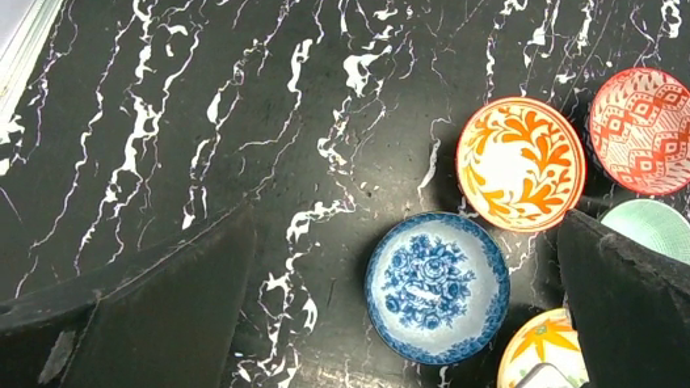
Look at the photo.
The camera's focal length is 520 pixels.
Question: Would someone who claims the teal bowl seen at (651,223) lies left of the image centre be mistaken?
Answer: Yes.

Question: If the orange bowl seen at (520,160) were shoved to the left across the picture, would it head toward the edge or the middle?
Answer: The middle.

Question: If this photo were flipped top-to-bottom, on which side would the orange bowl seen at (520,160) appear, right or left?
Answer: Right.

